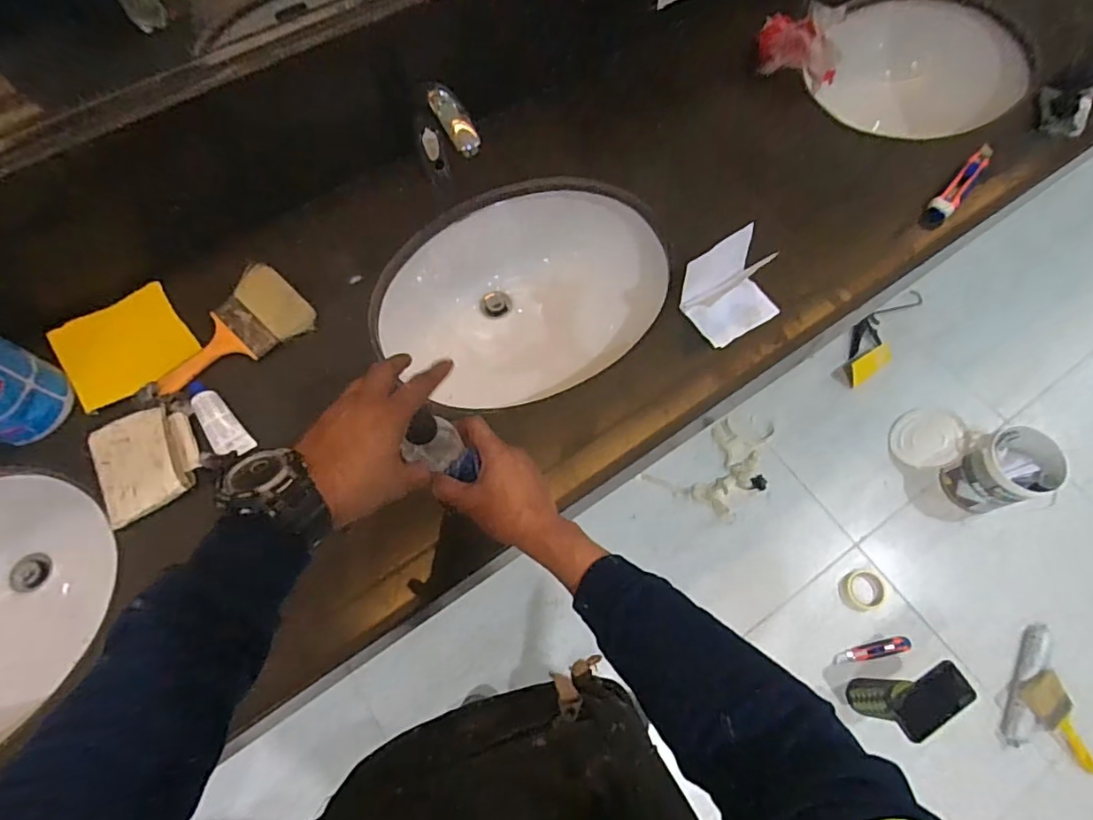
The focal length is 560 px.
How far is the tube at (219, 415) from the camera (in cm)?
68.2
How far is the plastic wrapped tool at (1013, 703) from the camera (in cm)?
131.9
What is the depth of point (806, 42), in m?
0.819
